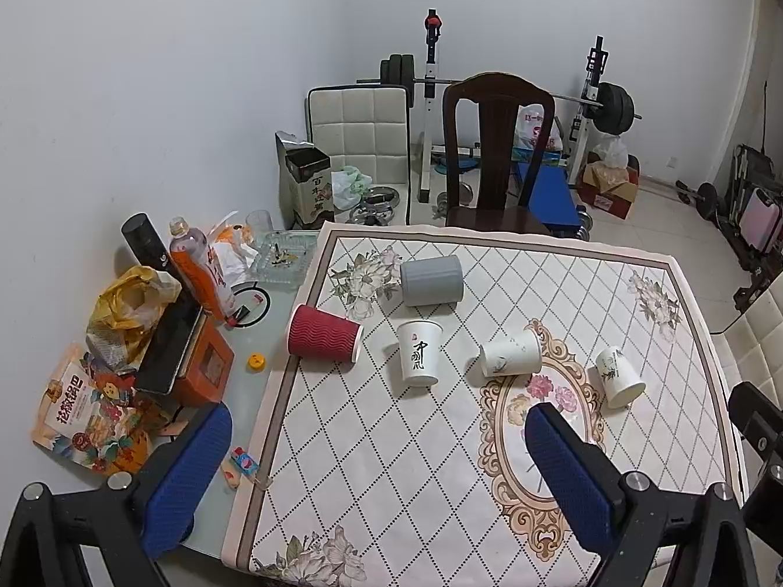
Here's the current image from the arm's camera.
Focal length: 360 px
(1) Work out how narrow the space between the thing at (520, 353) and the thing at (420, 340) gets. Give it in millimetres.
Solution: roughly 65 millimetres
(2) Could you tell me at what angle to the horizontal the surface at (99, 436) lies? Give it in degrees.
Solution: roughly 55°
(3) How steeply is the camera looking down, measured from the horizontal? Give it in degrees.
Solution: roughly 50°
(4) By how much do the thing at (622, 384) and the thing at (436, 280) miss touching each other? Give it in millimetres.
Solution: roughly 266 millimetres
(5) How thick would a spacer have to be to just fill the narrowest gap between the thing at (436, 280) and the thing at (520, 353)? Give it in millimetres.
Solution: roughly 110 millimetres
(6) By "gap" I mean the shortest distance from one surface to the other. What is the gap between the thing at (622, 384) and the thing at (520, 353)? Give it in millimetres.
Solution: roughly 120 millimetres
